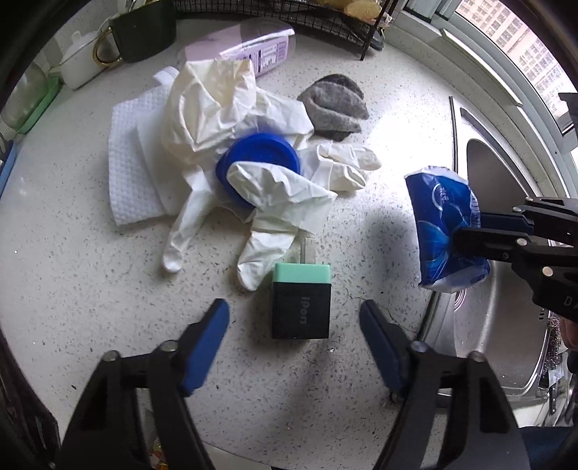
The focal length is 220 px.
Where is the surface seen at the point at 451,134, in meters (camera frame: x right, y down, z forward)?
(0.193, -0.131, 0.191)

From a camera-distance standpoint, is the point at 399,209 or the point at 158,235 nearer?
the point at 158,235

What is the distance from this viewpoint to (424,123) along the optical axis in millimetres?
184

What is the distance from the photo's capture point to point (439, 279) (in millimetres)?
103

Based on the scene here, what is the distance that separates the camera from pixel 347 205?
14.3 centimetres

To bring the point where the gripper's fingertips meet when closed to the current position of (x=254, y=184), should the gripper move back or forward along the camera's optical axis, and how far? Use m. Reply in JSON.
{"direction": "back", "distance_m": 0.023}

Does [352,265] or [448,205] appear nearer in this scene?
[448,205]

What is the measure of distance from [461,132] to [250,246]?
0.290 meters

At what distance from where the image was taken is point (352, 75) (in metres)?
0.182

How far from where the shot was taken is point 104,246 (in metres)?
0.116

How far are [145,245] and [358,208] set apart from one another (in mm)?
144

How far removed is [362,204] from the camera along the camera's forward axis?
0.145 m

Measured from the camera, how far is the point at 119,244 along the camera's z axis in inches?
4.65

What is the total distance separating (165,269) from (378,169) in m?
0.162

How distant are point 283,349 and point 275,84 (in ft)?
0.688

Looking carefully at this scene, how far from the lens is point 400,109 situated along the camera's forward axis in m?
0.181

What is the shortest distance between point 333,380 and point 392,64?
1.188ft

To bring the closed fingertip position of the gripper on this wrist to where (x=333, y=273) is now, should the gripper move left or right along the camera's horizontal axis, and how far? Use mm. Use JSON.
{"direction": "right", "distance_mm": 26}

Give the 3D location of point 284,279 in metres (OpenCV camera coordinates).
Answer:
(-0.004, 0.018, 0.109)

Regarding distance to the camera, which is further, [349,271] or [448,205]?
[349,271]

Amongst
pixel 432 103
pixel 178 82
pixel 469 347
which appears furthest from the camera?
pixel 432 103

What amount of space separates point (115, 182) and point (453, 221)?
0.216 meters

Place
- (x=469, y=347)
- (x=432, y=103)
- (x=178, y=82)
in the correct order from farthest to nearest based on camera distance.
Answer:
1. (x=432, y=103)
2. (x=469, y=347)
3. (x=178, y=82)

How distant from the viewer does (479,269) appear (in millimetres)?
94

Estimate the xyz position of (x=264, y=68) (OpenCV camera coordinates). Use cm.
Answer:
(-2.4, -15.3, 14.8)

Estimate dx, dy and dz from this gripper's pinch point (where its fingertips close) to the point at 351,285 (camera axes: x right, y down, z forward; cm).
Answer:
(3.7, -0.9, 0.1)

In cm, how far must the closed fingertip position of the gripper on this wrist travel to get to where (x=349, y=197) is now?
7.8
